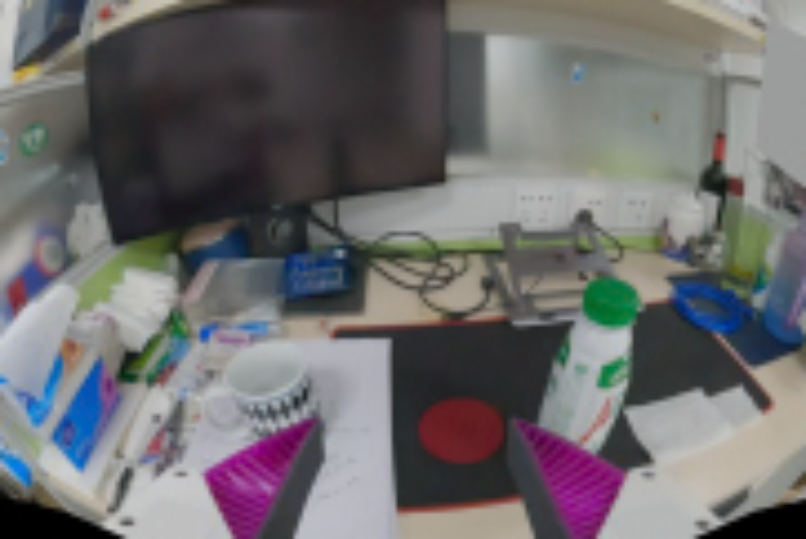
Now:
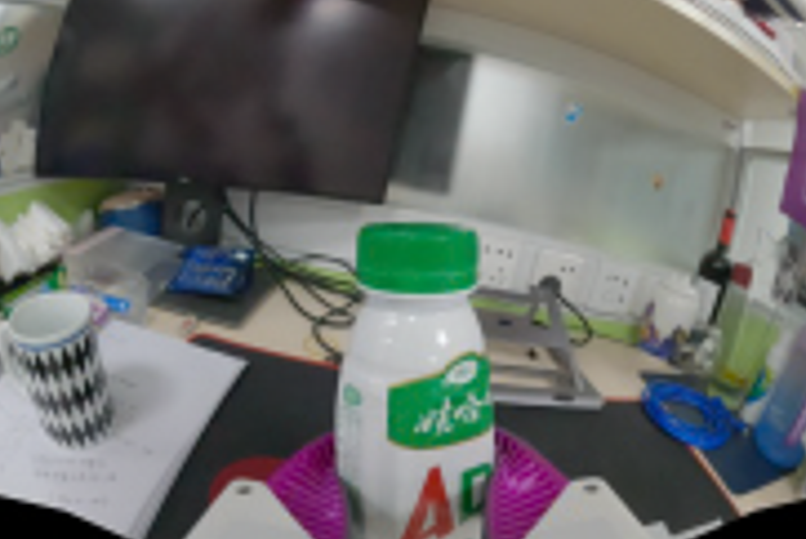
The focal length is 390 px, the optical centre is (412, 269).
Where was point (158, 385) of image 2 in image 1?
[337, 380]
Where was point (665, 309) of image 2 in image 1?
[678, 223]
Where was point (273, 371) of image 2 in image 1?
[411, 340]
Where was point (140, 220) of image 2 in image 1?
[230, 248]
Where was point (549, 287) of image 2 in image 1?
[585, 219]
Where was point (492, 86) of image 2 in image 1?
[505, 60]
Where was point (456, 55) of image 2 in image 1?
[469, 39]
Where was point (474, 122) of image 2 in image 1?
[500, 97]
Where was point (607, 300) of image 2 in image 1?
[630, 219]
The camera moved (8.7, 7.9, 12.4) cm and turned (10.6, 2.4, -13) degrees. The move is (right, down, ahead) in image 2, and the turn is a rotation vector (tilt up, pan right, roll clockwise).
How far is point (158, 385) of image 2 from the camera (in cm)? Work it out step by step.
Same point in image 1: (337, 380)
Lens distortion: too large to triangulate
Estimated depth: about 28.3 cm
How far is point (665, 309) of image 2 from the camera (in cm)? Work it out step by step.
Same point in image 1: (678, 223)
Lens distortion: too large to triangulate
Estimated depth: about 51.7 cm
